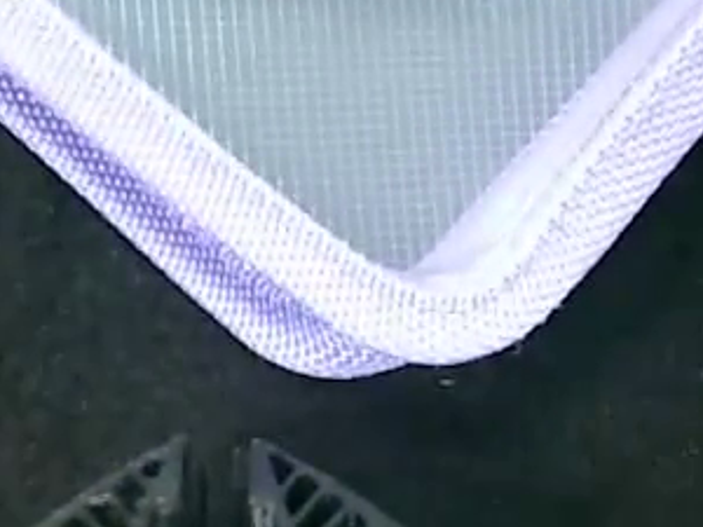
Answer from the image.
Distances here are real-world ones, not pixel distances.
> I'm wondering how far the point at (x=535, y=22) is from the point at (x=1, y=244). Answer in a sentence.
The distance from the point at (x=1, y=244) to the point at (x=535, y=22) is 0.088 m.
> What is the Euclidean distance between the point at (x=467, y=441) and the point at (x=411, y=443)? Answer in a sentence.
The real-world distance between the point at (x=467, y=441) and the point at (x=411, y=443) is approximately 0.009 m.
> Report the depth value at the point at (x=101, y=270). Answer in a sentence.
Measured from the camera, the point at (x=101, y=270) is 0.159 m away.
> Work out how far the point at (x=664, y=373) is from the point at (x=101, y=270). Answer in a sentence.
The actual distance between the point at (x=664, y=373) and the point at (x=101, y=270) is close to 0.094 m.
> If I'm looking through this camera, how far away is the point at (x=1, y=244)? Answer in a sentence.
Seen from the camera, the point at (x=1, y=244) lies at a depth of 0.158 m.
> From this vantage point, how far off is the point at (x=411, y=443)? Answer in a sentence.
From where the picture was taken, the point at (x=411, y=443) is about 0.170 m away.
